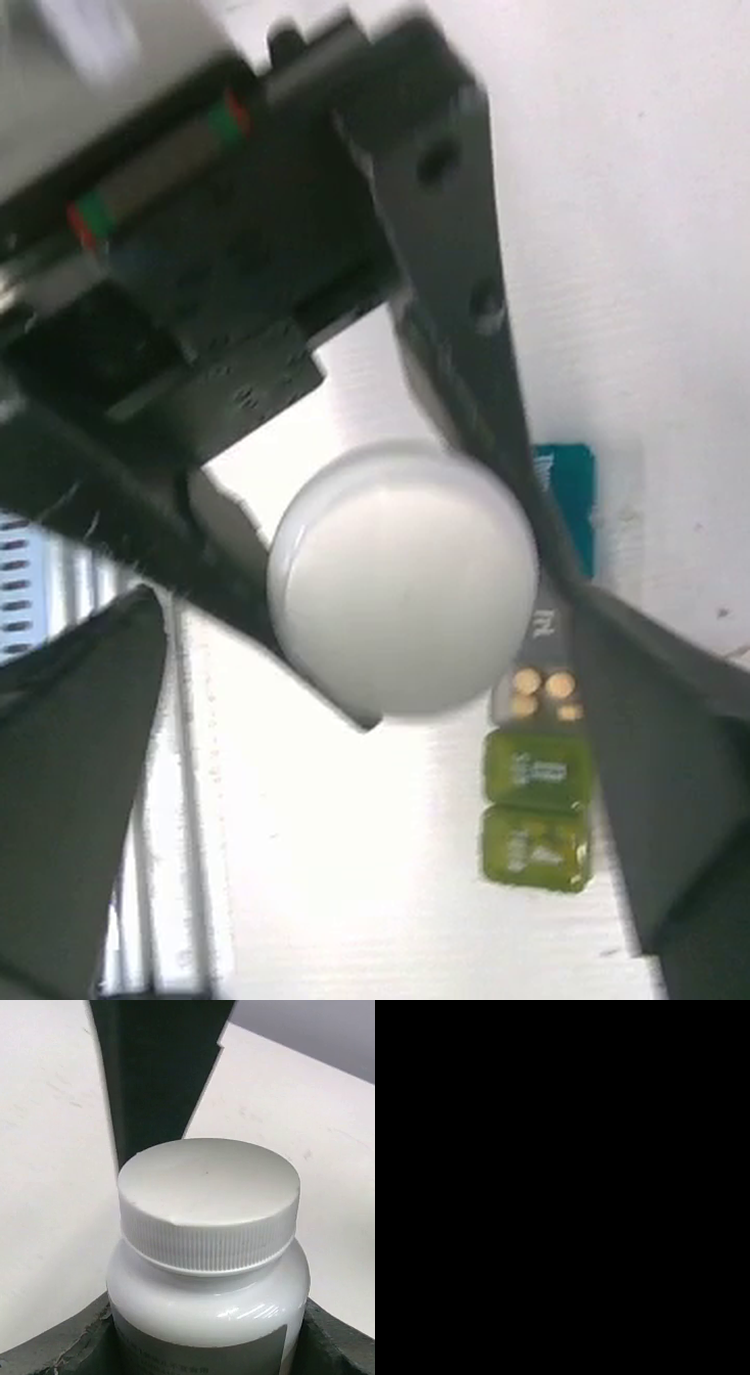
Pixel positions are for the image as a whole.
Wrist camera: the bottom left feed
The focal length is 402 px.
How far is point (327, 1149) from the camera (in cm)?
46.1
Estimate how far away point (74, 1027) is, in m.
0.522
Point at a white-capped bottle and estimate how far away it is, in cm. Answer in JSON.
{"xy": [204, 1300], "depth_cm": 8.2}
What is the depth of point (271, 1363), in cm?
9.4
